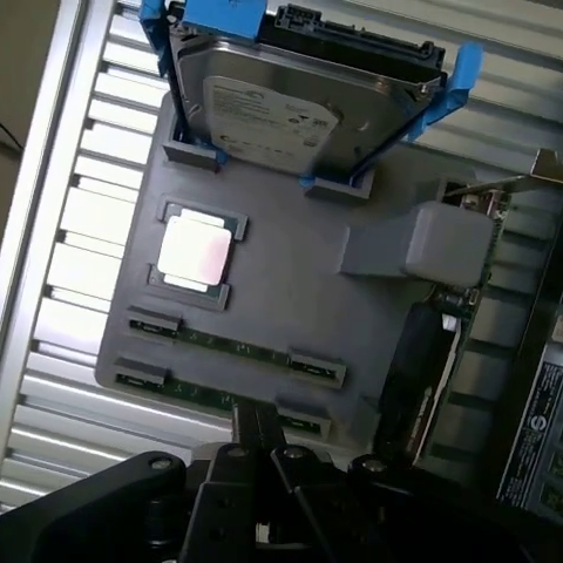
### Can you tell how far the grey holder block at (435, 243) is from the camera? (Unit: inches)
About 6.8 in from the camera.

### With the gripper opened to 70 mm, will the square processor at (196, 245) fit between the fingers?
Yes.

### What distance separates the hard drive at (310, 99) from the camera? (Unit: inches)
Close to 7.3 in.

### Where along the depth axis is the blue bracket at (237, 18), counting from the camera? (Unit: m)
It's 0.154 m away.

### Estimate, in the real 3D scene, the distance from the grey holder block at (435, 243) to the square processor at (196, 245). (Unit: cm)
Looks like 15.8 cm.

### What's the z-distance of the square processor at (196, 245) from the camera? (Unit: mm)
Approximately 298 mm.

